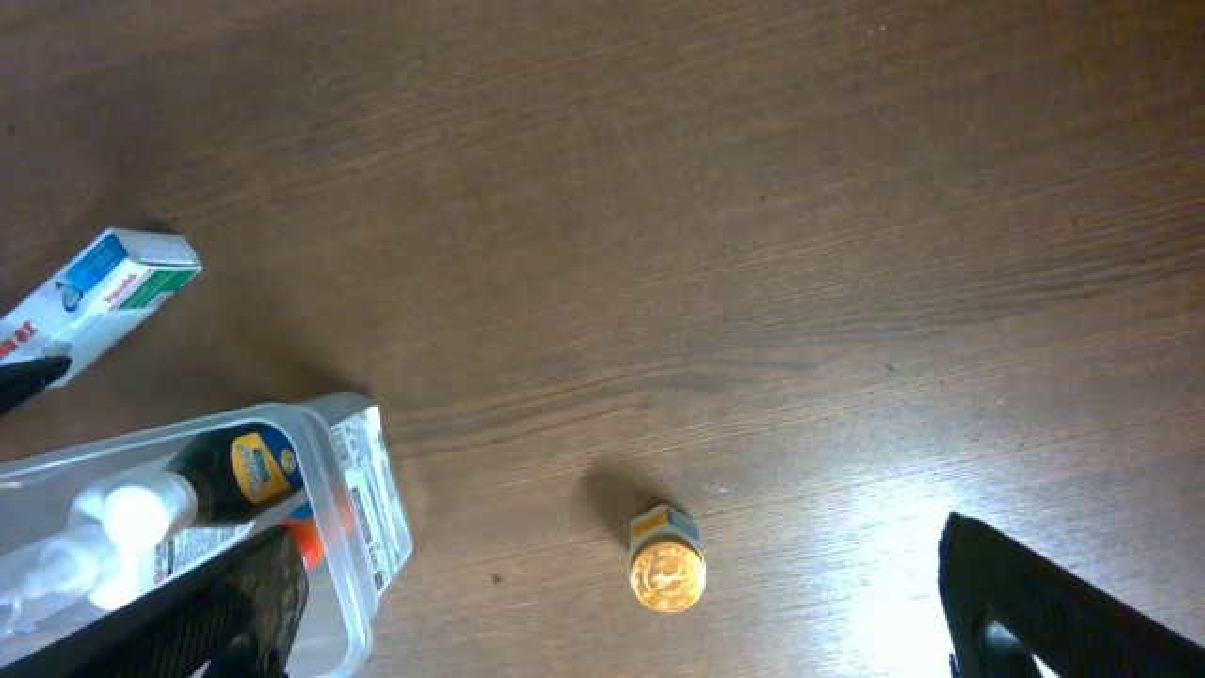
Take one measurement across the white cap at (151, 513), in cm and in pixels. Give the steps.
True size ≈ 3.0 cm
Edge pixels: (129, 477), (167, 538)
Size in pixels = √((167 − 129)² + (538 − 477)²) = 72 px
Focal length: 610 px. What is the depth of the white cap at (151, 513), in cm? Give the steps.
Depth = focal length × true size / size in pixels = 610 × 3.0 / 72 = 25.4 cm
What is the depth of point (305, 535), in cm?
29.9
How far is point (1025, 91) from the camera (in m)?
0.330
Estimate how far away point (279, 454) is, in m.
0.318
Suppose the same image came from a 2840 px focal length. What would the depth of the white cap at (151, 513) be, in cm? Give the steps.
Depth = focal length × true size / size in pixels = 2840 × 3.0 / 72 = 118.3 cm
